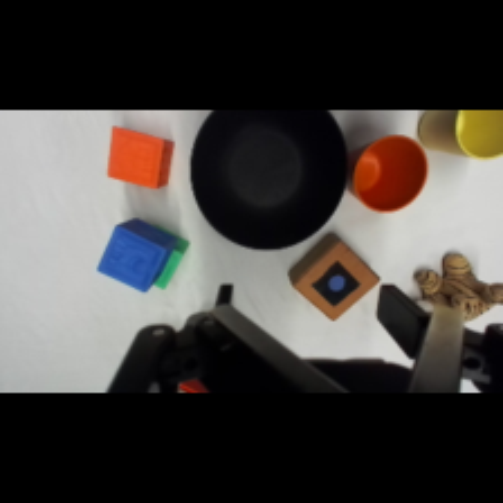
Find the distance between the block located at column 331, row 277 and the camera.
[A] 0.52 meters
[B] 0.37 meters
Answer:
[B]
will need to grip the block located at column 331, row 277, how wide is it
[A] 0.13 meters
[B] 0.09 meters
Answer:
[B]
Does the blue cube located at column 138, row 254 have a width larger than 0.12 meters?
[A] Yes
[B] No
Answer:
[B]
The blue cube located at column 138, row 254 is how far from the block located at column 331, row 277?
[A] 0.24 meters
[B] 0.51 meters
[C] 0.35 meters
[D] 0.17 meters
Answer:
[A]
